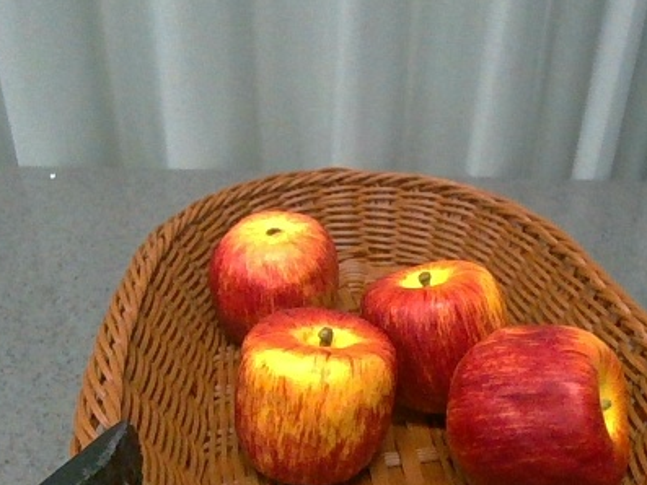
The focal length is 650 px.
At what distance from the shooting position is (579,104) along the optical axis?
0.647 m

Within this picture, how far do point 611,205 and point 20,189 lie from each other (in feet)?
1.817

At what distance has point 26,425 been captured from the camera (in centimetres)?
32.3

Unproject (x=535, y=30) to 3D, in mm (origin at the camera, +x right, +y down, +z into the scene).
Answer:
(199, -199, 619)

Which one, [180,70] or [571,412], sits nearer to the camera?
[571,412]

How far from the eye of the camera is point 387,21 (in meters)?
0.623

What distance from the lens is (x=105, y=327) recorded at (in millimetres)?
287

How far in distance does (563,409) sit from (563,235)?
0.565 ft

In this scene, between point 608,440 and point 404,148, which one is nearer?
point 608,440

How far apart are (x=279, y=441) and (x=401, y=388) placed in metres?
0.071

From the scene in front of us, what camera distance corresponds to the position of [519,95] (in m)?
0.644

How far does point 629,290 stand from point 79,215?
0.443m

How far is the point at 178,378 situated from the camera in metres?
0.313

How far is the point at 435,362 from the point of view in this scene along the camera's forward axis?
0.281m

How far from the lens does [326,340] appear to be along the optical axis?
0.266 meters

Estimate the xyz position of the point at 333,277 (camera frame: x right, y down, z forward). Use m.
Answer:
(0.005, 0.019, 0.351)

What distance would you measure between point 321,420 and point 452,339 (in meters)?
0.072

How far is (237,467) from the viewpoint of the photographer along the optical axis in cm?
27.8

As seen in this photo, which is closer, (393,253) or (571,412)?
(571,412)

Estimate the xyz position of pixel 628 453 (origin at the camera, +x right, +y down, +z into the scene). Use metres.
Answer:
(0.111, 0.077, 0.227)

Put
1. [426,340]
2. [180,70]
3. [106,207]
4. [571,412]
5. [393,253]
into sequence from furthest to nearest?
[180,70] → [106,207] → [393,253] → [426,340] → [571,412]

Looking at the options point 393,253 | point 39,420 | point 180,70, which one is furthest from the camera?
point 180,70

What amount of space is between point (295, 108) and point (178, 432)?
44.5cm
